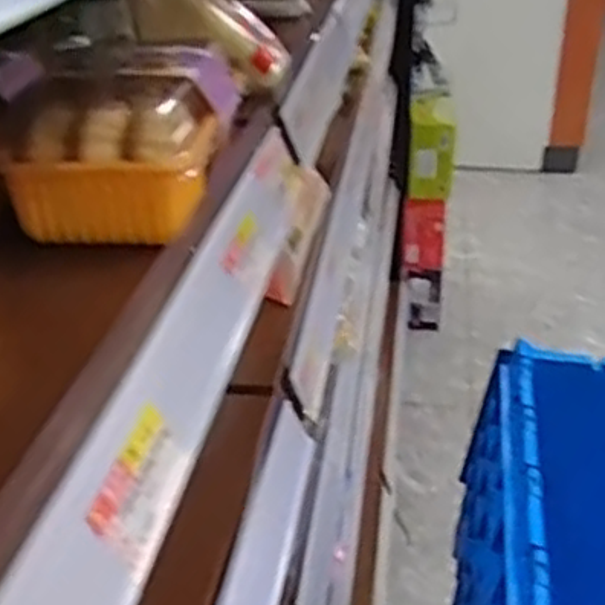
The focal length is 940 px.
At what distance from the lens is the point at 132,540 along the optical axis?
0.292 metres

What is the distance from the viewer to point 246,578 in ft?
1.753

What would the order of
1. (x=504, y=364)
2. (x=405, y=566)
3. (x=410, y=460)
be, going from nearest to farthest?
(x=504, y=364) → (x=405, y=566) → (x=410, y=460)

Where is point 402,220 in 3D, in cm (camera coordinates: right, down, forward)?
(29.2, -23.8, 276.4)

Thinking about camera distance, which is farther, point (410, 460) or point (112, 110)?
point (410, 460)

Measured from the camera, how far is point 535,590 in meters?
0.682

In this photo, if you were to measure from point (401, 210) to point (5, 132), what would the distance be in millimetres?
2286

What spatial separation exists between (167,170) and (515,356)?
679 mm

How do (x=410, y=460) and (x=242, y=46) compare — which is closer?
(x=242, y=46)

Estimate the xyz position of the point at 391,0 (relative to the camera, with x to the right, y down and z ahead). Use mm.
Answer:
(190, -639, 2028)

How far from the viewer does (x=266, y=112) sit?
0.564 metres

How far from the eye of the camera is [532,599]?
26.65 inches

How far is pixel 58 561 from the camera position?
10.38 inches

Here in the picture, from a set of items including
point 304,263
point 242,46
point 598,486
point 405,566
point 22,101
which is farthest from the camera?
point 405,566

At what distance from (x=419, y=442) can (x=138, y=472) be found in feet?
7.040

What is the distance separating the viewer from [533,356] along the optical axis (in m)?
1.021

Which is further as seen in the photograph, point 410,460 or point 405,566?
point 410,460

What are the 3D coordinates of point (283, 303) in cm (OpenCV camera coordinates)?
(-1.6, 0.1, 80.9)

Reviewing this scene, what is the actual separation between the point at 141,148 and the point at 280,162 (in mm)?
171

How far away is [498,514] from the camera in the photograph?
2.650 feet

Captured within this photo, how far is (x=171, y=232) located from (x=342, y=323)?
77.6 centimetres

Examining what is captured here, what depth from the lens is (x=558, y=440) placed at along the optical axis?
1183mm

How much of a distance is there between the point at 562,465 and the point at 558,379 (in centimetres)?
16.7
